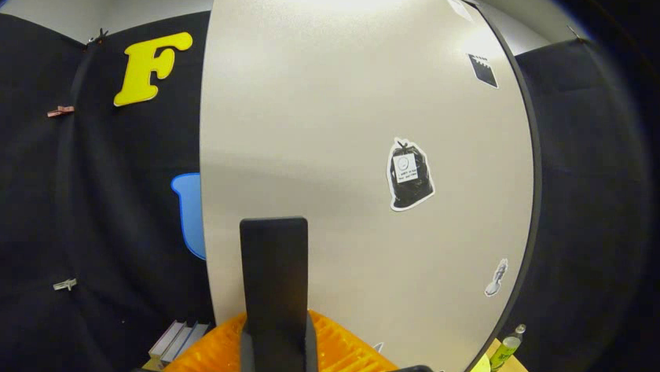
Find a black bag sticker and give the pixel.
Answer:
(410, 174)

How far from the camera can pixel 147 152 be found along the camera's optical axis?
0.653 meters

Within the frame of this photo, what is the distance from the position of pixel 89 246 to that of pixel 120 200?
9.10 inches

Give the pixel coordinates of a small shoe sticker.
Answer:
(496, 278)

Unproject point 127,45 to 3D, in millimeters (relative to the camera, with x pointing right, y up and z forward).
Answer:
(-721, 665, 613)

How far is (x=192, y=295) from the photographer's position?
2.203 feet

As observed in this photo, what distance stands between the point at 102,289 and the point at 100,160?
20.57 inches

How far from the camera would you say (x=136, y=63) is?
628 millimetres

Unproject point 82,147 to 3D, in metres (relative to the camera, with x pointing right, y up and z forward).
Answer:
(-0.820, 0.183, 0.568)

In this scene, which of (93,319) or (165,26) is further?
(165,26)

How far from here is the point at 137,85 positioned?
2.090 feet

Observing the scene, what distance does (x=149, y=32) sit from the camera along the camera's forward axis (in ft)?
2.072

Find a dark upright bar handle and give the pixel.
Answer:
(274,283)

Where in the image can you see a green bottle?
(507, 351)

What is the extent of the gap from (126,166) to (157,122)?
195 millimetres

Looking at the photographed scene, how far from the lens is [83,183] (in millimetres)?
569

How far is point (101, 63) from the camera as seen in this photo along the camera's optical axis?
584 mm

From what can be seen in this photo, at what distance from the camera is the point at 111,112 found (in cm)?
61.7

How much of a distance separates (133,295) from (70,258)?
0.286m
